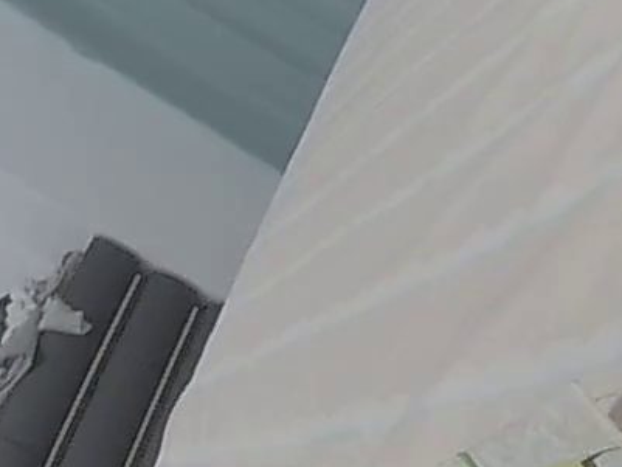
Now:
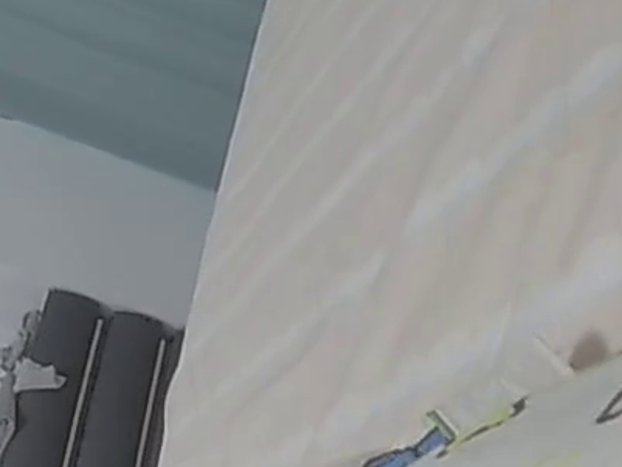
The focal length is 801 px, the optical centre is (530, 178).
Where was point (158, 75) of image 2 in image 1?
[246, 50]
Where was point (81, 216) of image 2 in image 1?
[142, 173]
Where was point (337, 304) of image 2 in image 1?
[348, 435]
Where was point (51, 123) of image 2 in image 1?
[132, 74]
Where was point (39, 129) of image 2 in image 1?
[119, 78]
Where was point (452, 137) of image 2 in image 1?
[505, 308]
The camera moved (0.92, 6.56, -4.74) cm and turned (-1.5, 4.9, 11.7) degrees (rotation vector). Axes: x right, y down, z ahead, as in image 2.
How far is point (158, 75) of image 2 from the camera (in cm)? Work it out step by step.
Same point in image 1: (246, 50)
Lens distortion: too large to triangulate
Depth ≈ 205.9 cm
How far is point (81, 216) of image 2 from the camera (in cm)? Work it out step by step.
Same point in image 1: (142, 173)
Lens distortion: too large to triangulate
Depth ≈ 203.9 cm
